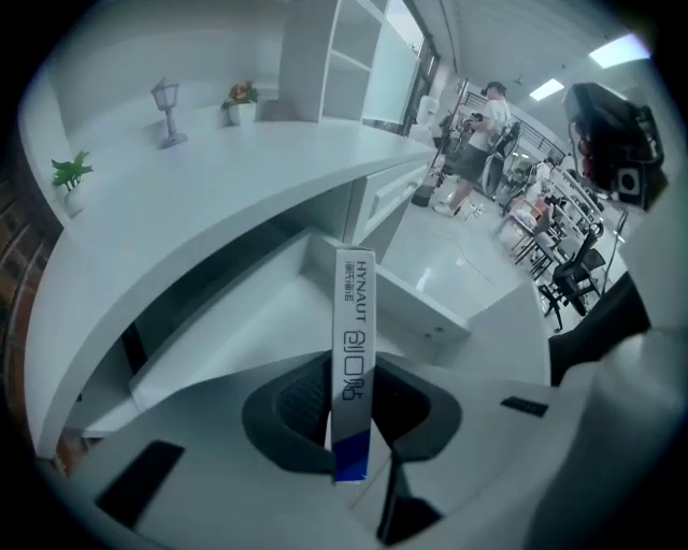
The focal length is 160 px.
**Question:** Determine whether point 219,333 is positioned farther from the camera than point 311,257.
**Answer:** nope

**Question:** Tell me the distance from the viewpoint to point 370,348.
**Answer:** 3.1 inches

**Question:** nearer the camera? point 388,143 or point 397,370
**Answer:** point 397,370

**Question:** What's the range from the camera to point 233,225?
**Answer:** 3.1 inches

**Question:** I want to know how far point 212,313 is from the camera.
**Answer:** 6.3 inches

